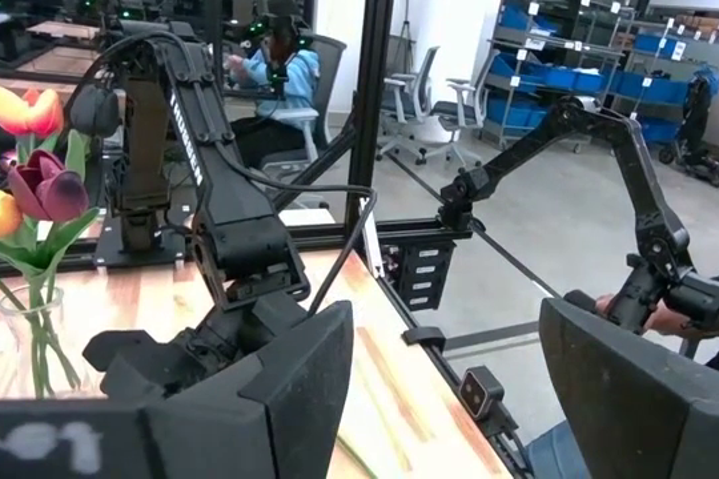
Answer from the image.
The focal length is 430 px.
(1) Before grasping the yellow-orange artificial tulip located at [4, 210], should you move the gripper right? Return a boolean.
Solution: false
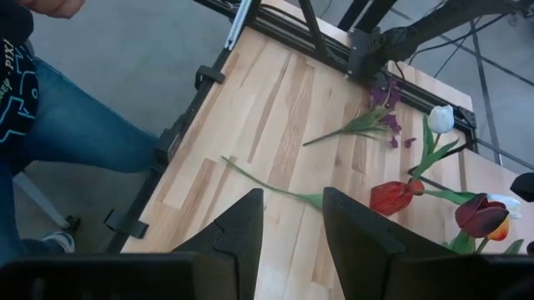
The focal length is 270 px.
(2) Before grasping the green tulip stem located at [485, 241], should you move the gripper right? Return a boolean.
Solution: true
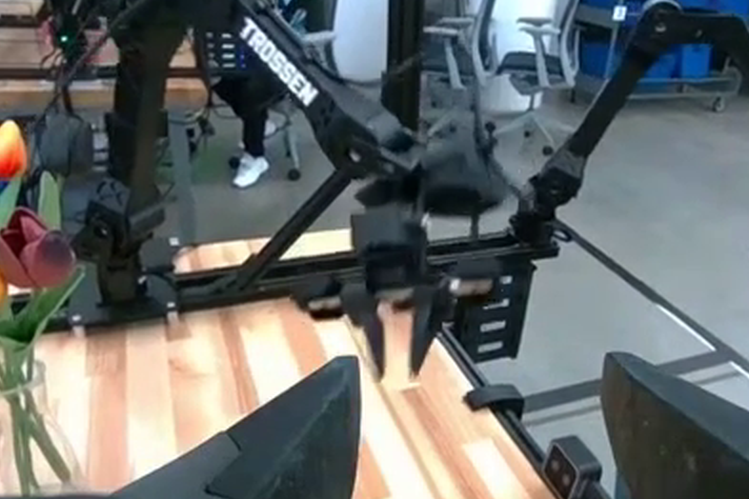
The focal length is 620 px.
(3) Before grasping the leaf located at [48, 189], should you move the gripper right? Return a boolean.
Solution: false
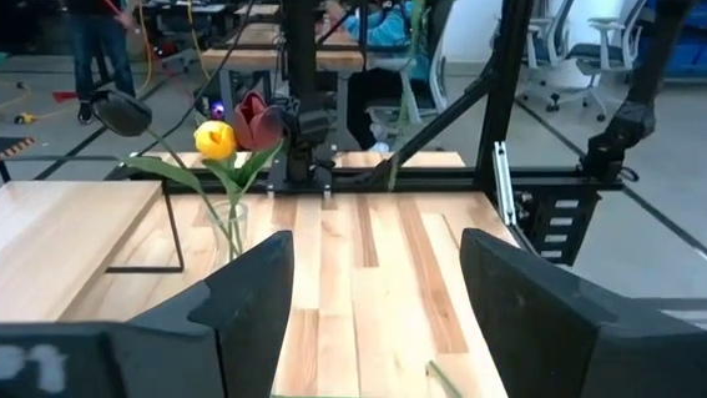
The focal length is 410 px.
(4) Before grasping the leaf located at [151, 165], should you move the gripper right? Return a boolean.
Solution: false
